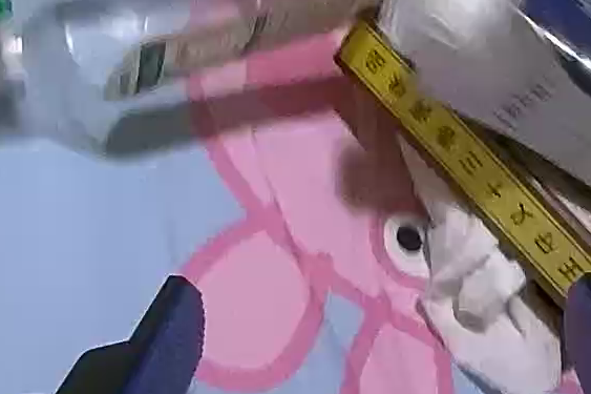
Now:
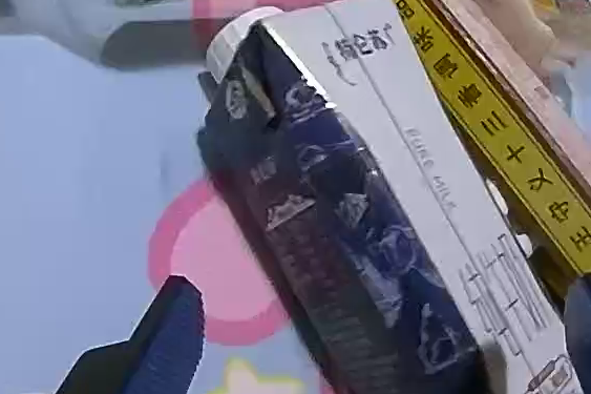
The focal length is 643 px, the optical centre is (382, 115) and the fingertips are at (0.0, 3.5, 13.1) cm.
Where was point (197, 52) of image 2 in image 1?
[196, 130]
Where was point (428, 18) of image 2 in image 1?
[399, 65]
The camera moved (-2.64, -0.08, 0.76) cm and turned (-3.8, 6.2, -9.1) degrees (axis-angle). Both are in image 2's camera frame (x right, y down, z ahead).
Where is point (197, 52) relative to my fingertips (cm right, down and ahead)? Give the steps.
Match in image 1: (196, 130)
Lens distortion: small
With the camera's turn undone = (196, 130) rotated by (3.8, -6.2, 9.1) degrees = (121, 51)
Parallax in x = 121 - 197 = -76 px
Pixels from centre = 121 - 382 = -261 px
Depth = (focal length · move right - pixels from centre · move ahead) / parallax = (643 · (-2.64) - (-261) · 0.76) / (-76) = (-1697.52 - (-198.36)) / (-76) = -1499.16 / (-76) = 19.7 cm
Right of the camera = (x - centre x) · depth / focal length = (197 - 382) · 19.7 / 643 = -5.7 cm
Down from the camera = (y - centre y) · depth / focal length = (52 - 115) · 19.7 / 643 = -1.9 cm
From the fingertips = (right, down, depth) - fingertips = (-5.7, -1.9, 19.7) - (0.0, 3.5, 13.1) = (-5.7, -5.4, 6.6) cm
Between the fingers? no
